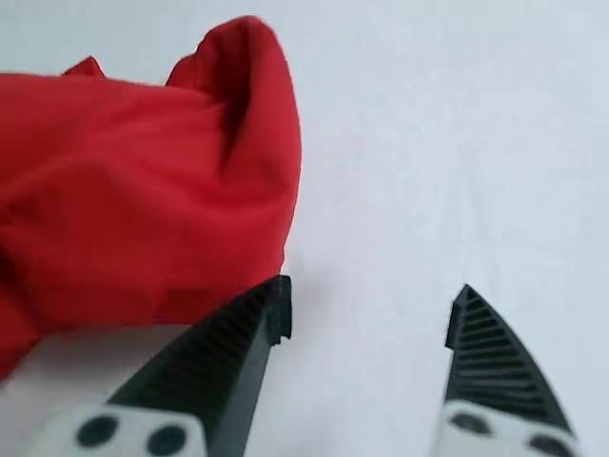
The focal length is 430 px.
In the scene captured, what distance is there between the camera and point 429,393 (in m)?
0.171

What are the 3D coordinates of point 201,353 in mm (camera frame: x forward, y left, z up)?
(97, 25, -28)

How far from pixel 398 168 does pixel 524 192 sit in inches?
2.39

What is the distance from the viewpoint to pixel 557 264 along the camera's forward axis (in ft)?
0.632

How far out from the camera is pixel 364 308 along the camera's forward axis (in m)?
0.182

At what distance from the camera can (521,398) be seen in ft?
0.269

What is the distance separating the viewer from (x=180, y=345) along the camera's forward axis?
9.9 cm

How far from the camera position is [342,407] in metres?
0.168

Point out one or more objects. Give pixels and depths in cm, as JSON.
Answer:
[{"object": "bare white table", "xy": [457, 144], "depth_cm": 21.2}]

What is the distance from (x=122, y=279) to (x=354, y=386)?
96 mm

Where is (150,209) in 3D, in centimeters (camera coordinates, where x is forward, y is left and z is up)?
(13.3, 5.0, 0.6)

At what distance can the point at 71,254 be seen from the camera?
0.440 ft

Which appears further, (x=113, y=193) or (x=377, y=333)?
(x=377, y=333)

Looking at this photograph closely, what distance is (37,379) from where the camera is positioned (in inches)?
6.57

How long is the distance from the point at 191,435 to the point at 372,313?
118mm

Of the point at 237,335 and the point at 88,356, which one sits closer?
the point at 237,335

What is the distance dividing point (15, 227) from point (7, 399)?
3.05 inches
